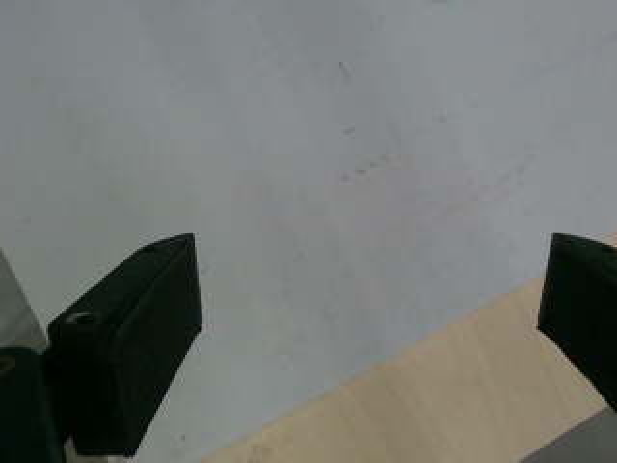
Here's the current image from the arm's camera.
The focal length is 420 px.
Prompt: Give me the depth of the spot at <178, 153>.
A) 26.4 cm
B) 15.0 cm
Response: A

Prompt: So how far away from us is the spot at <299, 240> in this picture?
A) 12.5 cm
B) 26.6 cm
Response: B

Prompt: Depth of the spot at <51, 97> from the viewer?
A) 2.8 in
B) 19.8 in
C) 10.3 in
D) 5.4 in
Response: C

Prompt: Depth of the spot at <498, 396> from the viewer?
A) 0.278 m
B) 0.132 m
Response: A

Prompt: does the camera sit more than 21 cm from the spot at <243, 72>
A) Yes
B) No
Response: A

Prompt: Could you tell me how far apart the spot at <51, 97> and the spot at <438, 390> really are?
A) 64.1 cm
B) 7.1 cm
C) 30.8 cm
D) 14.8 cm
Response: C

